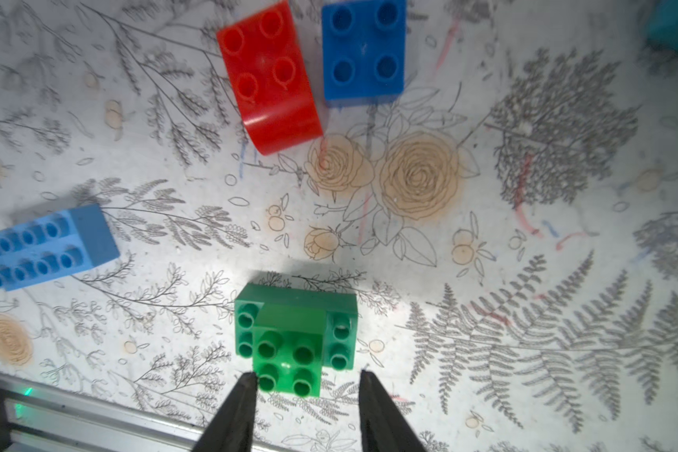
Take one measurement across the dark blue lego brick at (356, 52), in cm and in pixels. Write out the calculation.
Physical size ~ 3.1 cm
Edges: (323, 54), (404, 51)
Size in pixels = sqrt((404 - 323)**2 + (54 - 51)**2) = 81 px
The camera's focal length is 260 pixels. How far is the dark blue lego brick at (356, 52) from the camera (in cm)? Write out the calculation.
Depth = focal length * physical size / size in pixels = 260 * 3.1 / 81 = 10.0 cm
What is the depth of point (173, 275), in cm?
15.9
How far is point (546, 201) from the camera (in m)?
0.125
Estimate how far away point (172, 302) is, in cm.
16.4
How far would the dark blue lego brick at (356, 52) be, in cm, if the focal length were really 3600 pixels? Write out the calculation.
Depth = focal length * physical size / size in pixels = 3600 * 3.1 / 81 = 137.8 cm
